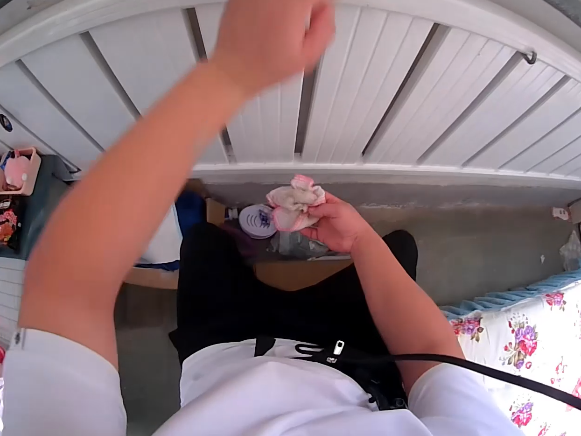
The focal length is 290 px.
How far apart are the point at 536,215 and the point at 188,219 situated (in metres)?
1.696

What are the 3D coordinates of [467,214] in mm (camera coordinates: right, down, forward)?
(819, -3, 1141)

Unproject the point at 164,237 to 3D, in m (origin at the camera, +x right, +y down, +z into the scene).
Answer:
(-0.406, 0.068, 0.864)

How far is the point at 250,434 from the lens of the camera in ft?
0.650

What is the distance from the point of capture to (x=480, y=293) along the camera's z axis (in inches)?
49.53

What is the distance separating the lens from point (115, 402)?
15.4 centimetres

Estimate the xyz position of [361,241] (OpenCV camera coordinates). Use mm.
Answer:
(123, 42, 485)

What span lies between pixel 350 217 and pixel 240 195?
0.641 metres

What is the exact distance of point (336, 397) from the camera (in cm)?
27.5

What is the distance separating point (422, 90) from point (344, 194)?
0.606 meters

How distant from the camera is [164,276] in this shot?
872 millimetres

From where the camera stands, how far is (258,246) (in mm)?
1154

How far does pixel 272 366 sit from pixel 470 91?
0.525 m

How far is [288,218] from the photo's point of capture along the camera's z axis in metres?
0.554

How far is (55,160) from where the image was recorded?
0.539 metres

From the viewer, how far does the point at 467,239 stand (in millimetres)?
1180
